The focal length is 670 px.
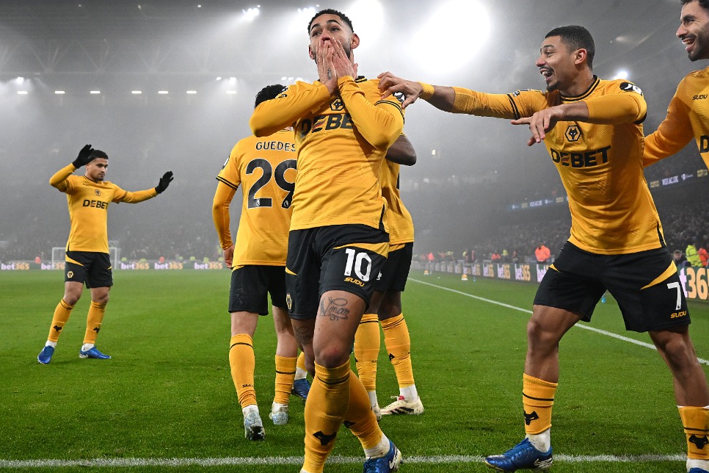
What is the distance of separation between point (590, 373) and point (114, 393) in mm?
4382

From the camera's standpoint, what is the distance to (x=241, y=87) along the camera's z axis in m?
45.8

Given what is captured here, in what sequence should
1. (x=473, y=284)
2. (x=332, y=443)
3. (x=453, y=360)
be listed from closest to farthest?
(x=332, y=443) < (x=453, y=360) < (x=473, y=284)

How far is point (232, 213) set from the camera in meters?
62.8

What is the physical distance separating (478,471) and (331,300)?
4.28ft

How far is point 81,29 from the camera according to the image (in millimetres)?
34737

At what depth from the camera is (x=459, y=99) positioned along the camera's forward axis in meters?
3.41

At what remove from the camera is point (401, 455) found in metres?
3.83

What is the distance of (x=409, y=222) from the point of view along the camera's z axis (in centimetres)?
541

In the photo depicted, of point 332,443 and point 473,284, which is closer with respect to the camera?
point 332,443

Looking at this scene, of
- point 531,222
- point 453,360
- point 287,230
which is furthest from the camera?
point 531,222

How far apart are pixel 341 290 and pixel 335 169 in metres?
0.60

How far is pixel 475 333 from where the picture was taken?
1045 centimetres

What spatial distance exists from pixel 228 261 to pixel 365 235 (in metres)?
2.56

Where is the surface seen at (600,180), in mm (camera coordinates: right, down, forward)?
(1295, -293, 3375)

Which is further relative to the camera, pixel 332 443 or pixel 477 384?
pixel 477 384

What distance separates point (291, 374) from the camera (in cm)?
493

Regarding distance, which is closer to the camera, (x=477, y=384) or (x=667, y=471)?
(x=667, y=471)

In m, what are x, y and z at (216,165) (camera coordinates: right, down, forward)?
(-10.89, -5.77, 55.15)

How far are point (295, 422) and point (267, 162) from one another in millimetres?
1863

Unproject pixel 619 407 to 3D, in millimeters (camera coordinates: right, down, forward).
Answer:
(2000, 1297, 4947)

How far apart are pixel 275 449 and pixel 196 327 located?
756 cm

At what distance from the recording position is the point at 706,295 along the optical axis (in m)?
15.3
